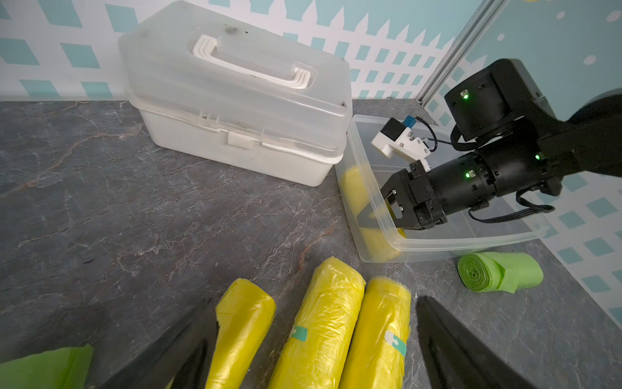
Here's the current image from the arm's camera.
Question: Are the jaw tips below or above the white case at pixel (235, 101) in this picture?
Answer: below

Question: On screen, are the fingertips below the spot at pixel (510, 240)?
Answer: yes

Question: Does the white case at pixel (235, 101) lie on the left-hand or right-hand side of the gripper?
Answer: left

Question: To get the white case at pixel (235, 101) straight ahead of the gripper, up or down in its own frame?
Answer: up

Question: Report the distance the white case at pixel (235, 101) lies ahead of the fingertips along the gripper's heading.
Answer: ~7.7 inches

